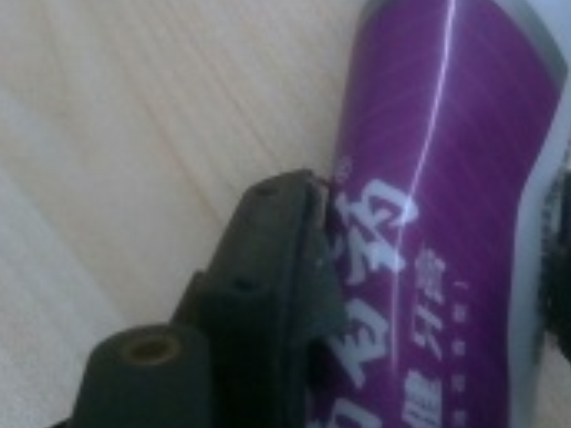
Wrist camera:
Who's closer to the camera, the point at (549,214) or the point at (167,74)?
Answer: Should be the point at (549,214).
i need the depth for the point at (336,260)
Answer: Close to 0.077 m.
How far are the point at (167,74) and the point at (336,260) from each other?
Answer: Somewhere around 0.058 m.
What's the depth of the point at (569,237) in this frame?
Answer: Roughly 0.085 m from the viewpoint.
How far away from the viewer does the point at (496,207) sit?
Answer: 0.079 m or so.
